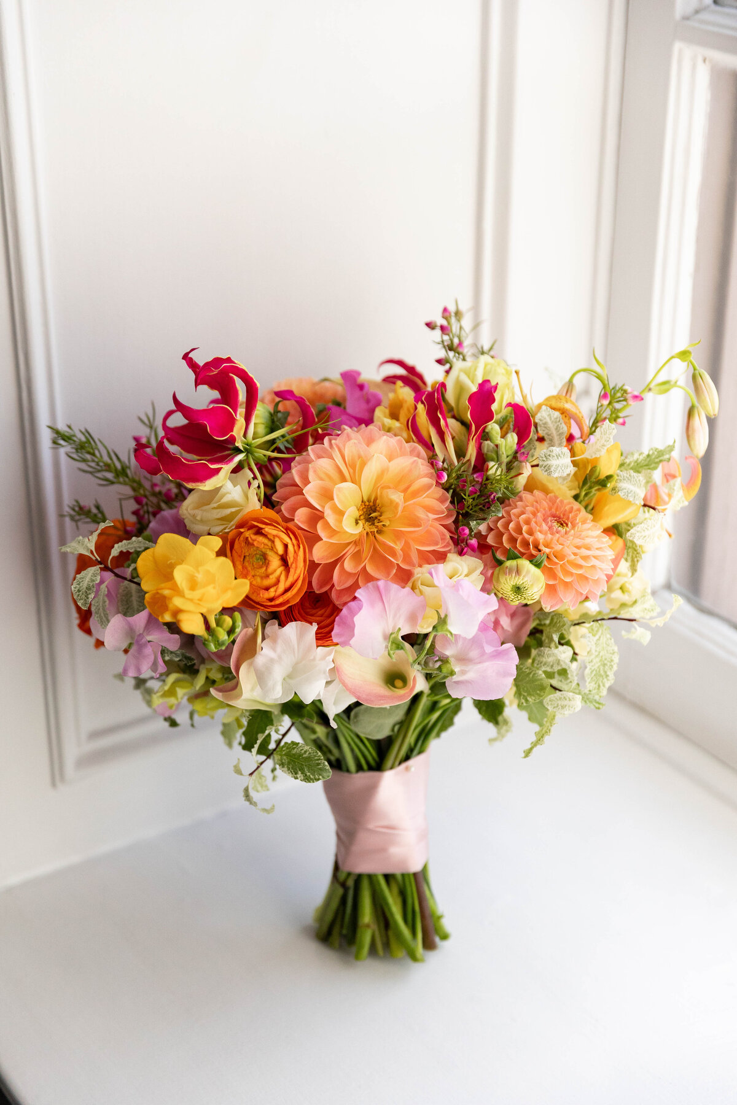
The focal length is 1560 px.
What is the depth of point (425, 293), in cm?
120.3
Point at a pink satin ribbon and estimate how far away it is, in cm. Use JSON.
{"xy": [381, 818], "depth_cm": 101.5}
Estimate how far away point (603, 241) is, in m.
1.28
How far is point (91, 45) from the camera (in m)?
1.00
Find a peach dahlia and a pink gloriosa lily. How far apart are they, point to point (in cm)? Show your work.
Peach dahlia: pixel (365, 509), depth ≈ 89.4 cm
Pink gloriosa lily: pixel (204, 426), depth ≈ 88.6 cm
Gap across the image ≈ 10.2 cm
Depth gap = 89.4 - 88.6 = 0.8 cm
Distance = √(gap across the image² + depth gap²) = √(10.2² + 0.8²) = 10.2 cm
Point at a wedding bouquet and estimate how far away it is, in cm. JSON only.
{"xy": [377, 581], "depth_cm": 87.3}
